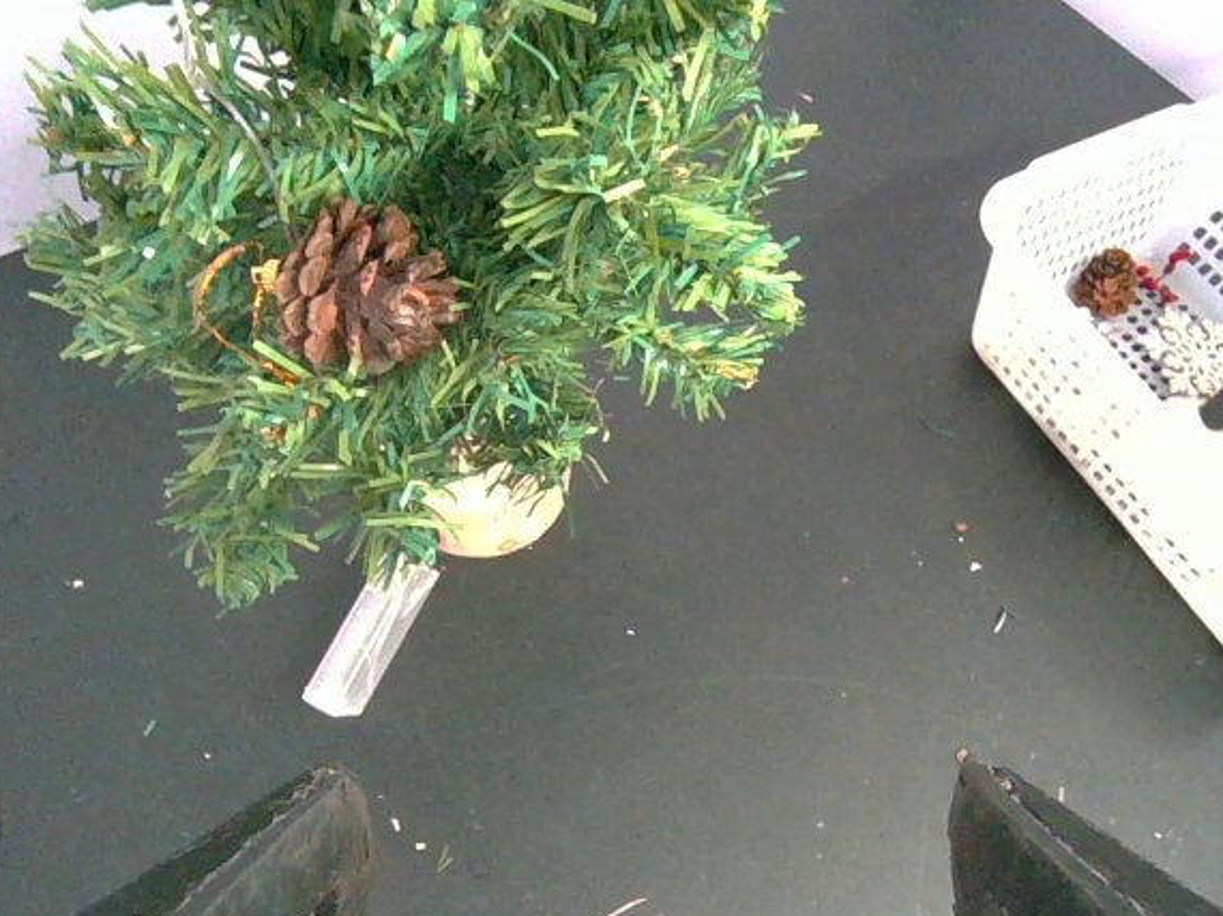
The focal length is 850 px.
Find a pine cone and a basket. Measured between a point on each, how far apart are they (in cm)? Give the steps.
Pine cone: pixel (352, 294), depth ≈ 19.6 cm
Basket: pixel (1206, 172), depth ≈ 55.5 cm
Gap across the image ≈ 47.2 cm
Depth gap = 55.5 − 19.6 = 35.9 cm
Straight-line distance = √(gap across the image² + depth gap²) = √(47.2² + 35.9²) = 59.3 cm
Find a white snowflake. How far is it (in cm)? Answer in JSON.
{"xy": [1198, 352], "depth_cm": 56.4}
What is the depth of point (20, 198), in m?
0.454
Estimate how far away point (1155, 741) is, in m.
0.446
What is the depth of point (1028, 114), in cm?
66.4
